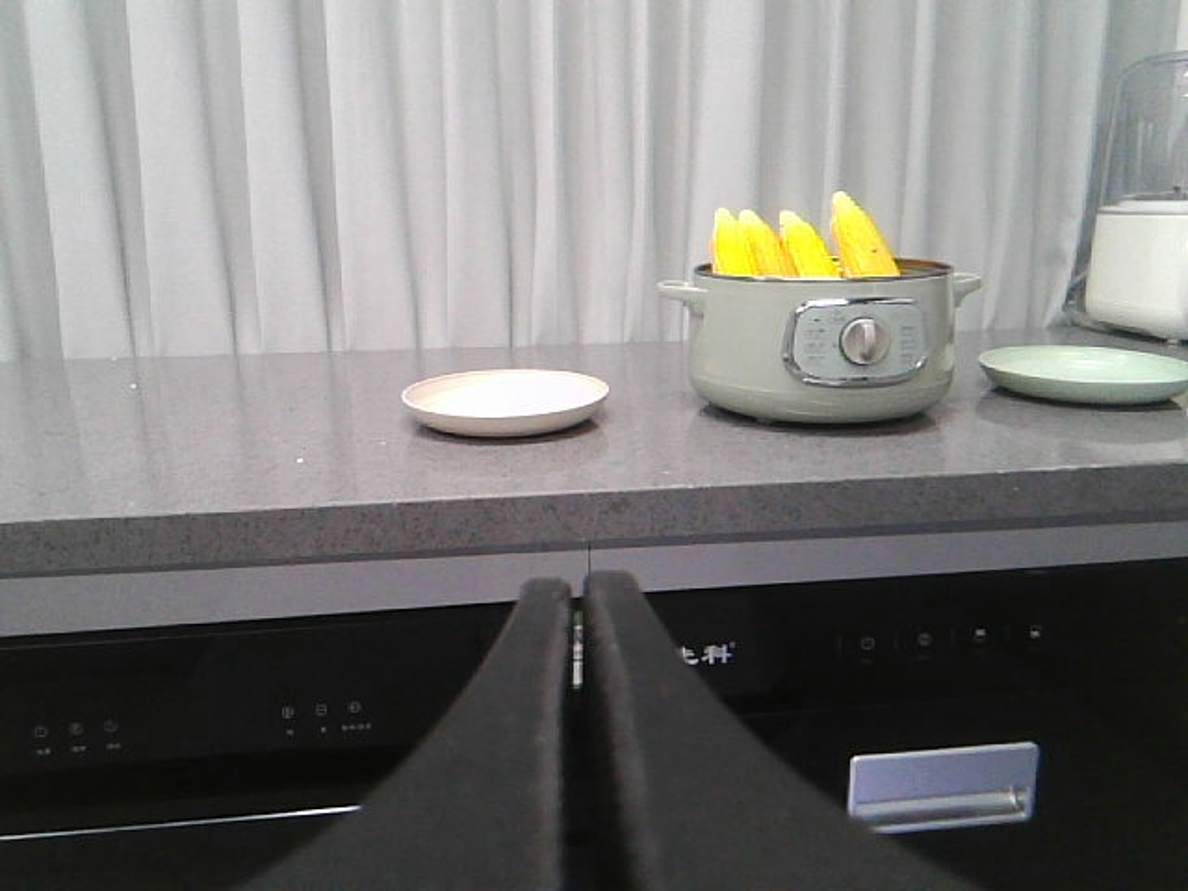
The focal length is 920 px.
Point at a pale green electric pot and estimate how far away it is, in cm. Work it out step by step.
Position in the image: (810, 351)
Edge pixels: (690, 345), (952, 340)
Size in the image = sqrt((952 - 690)^2 + (345 - 340)^2) = 262 px
Real size: about 22.9 cm
Depth = focal length * real size / size in the image = 920 * 22.9 / 262 = 80.4 cm
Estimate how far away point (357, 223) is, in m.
1.249
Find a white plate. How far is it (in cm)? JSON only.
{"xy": [502, 400], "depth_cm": 94.8}
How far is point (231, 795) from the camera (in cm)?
69.9
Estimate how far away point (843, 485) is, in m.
0.681
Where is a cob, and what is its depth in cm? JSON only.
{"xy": [864, 255], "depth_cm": 89.1}
